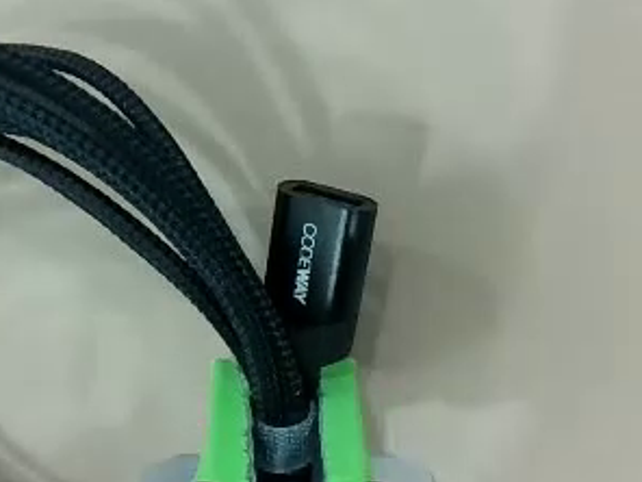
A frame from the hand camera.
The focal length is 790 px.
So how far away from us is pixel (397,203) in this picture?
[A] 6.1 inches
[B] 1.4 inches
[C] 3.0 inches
[A]
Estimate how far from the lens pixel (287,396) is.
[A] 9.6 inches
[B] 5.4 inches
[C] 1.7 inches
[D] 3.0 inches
[B]
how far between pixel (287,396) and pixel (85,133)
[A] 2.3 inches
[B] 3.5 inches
[A]
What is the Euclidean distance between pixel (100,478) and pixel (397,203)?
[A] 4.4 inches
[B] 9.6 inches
[A]
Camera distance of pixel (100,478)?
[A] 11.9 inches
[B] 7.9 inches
[B]
